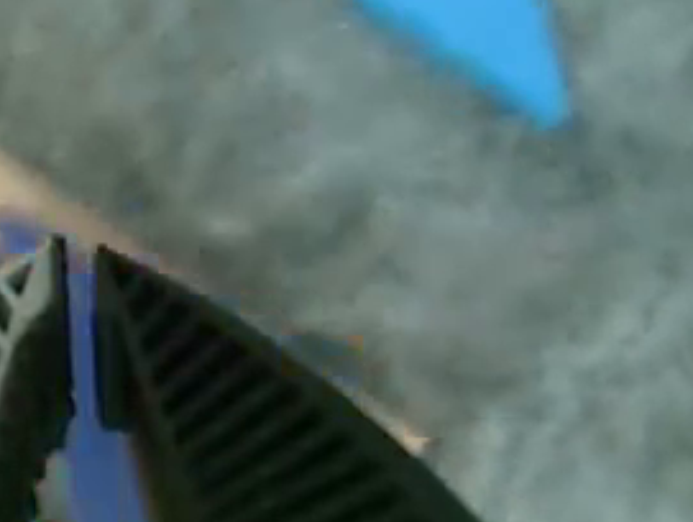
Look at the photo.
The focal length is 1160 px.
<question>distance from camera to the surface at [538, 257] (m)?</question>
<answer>0.147 metres</answer>
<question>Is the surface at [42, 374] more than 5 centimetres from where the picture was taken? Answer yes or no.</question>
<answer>yes</answer>
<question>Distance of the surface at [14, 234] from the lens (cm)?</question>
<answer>13.6 centimetres</answer>
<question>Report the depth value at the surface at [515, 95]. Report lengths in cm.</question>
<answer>14.5 centimetres</answer>
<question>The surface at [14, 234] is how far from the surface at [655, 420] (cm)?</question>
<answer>8.0 centimetres</answer>
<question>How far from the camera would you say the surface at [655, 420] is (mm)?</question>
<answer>150 millimetres</answer>
